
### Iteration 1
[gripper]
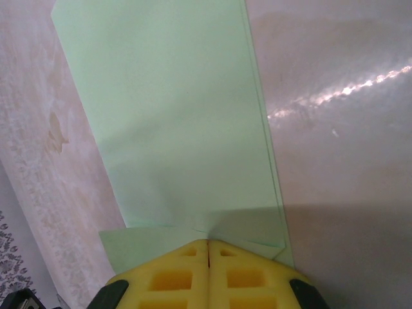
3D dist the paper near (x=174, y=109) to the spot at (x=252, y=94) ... 31 millimeters.
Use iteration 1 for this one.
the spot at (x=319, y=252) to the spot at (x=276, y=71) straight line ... 45 millimeters.

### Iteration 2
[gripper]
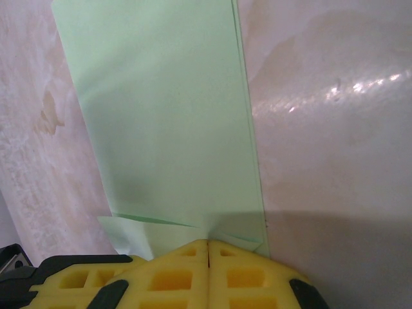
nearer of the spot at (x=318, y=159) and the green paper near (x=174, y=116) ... The spot at (x=318, y=159).

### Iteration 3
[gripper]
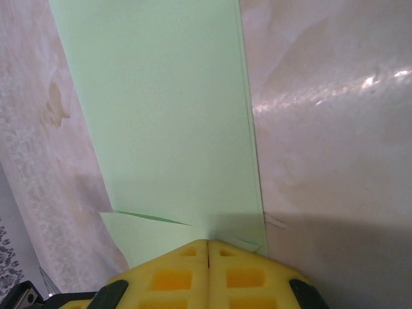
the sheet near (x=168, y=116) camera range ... 88 millimeters.
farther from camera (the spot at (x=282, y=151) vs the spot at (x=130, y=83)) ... The spot at (x=130, y=83).
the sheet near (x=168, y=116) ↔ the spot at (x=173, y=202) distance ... 35 millimeters.

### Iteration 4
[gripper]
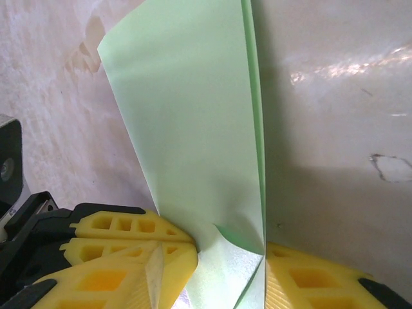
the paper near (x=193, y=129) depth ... 110 millimeters.
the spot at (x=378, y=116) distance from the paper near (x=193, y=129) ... 68 millimeters.

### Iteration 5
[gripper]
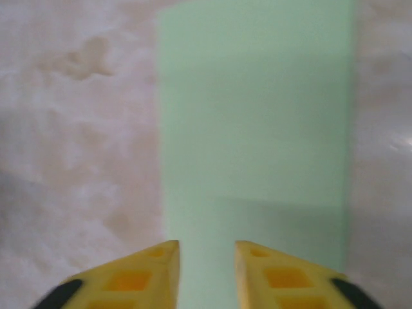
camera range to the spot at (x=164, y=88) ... 147 millimeters.
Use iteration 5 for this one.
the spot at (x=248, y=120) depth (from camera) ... 126 millimeters.

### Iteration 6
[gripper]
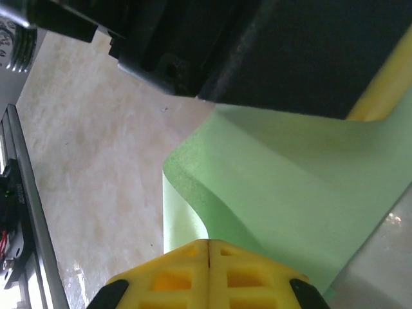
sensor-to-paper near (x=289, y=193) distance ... 109 millimeters.
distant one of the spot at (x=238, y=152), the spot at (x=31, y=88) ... The spot at (x=31, y=88).
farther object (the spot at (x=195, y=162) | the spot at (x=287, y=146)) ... The spot at (x=195, y=162).
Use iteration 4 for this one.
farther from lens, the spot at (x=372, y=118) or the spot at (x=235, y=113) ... The spot at (x=235, y=113).
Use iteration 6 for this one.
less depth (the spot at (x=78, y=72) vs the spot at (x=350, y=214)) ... The spot at (x=350, y=214).
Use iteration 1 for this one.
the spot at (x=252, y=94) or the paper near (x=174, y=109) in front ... The spot at (x=252, y=94).
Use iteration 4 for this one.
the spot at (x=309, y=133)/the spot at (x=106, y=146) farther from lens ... The spot at (x=106, y=146).
